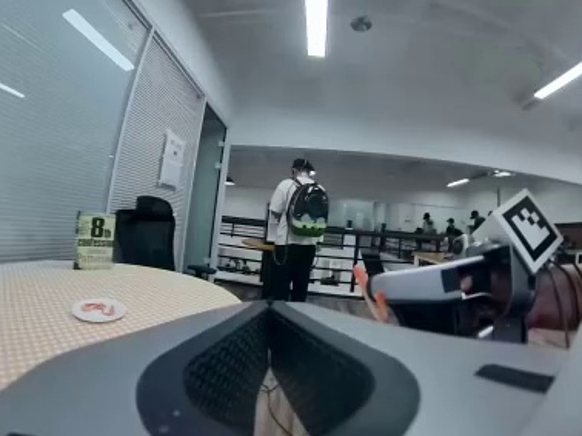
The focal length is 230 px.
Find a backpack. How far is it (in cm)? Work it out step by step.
Location: (310, 201)
Edge pixels: (305, 236), (310, 183)
Size in the image = sqrt((310 - 305)^2 + (236 - 183)^2) = 53 px
True size ≈ 45.6 cm
Depth = focal length * true size / size in the image = 230 * 45.6 / 53 = 197.9 cm
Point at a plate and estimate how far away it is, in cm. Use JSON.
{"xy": [94, 310], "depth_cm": 52.5}
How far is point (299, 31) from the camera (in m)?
2.45
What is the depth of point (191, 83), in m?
2.25
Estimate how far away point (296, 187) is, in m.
2.15
